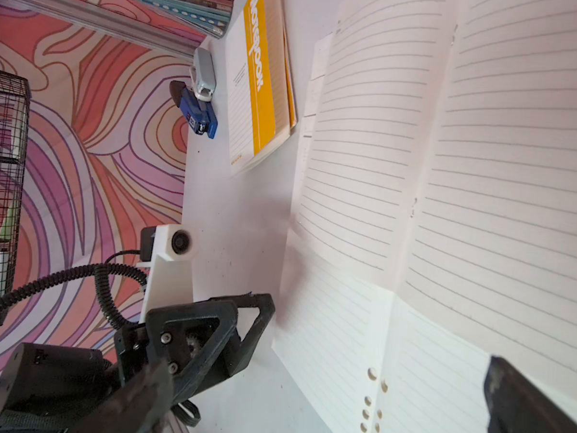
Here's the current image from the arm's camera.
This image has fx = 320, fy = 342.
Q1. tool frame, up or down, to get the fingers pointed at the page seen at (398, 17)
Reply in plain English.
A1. For pointing at the page seen at (398, 17), the required vertical shift in the gripper's own frame is up.

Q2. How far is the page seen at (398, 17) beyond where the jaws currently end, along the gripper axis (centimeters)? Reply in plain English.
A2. The axial distance from the jaws to the page seen at (398, 17) is 21.0 centimeters.

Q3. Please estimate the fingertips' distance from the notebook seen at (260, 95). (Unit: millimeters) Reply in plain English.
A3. The distance separating the notebook seen at (260, 95) from the fingertips is 347 millimeters.

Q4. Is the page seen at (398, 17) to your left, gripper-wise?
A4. No.

